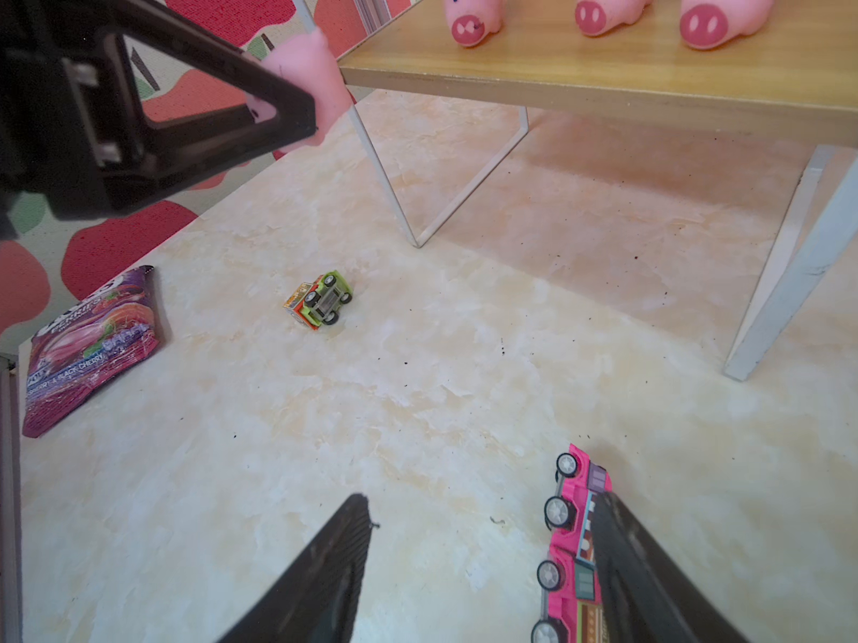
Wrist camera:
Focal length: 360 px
(1) What would you say the width of the yellow-green truck at 321,299 is? Measure in inches. Just the number.
Solution: 2.1
(2) Straight-line distance, the yellow-green truck at 321,299 to the pink truck at 570,535? Measure in inches. Just the number.
Solution: 10.4
(3) which of the yellow-green truck at 321,299 and the pink truck at 570,535 does the camera see from farther away
Solution: yellow-green truck
